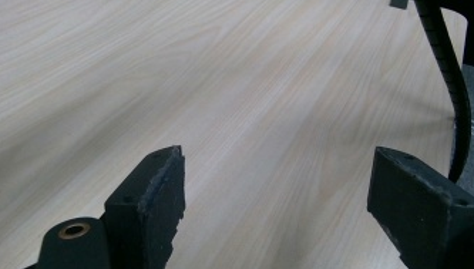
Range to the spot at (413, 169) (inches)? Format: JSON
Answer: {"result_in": 3.2}
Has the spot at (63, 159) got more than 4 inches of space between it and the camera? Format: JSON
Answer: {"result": true}
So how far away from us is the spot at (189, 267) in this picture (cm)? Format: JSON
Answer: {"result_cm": 15.7}
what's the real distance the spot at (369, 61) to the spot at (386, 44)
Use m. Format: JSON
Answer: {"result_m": 0.044}
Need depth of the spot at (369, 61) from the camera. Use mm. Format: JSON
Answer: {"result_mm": 297}
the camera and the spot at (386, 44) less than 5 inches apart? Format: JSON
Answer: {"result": false}
